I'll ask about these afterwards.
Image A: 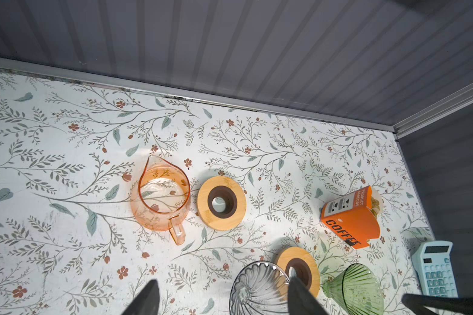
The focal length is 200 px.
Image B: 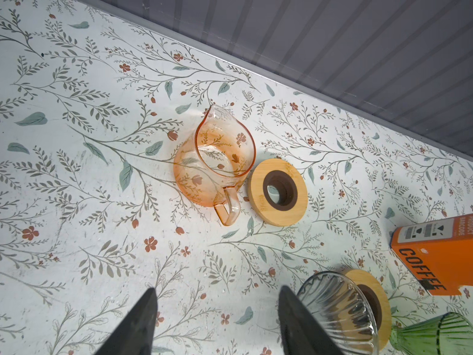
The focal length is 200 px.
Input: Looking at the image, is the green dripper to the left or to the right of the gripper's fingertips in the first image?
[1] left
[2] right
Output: [2] right
